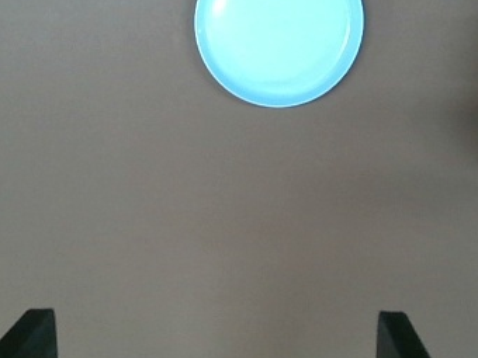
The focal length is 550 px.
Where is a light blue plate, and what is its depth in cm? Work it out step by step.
Pixel: (279, 4)
Opposite edges: (196, 21), (363, 21)
Size in pixels = 363 − 196 = 167 px
Actual size ≈ 18.5 cm
Distance from the camera = focal length × actual size ÷ size in pixels = 550 × 18.5 ÷ 167 = 60.9 cm
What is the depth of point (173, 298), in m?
0.686
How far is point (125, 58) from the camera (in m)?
0.632
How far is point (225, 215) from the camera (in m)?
0.663
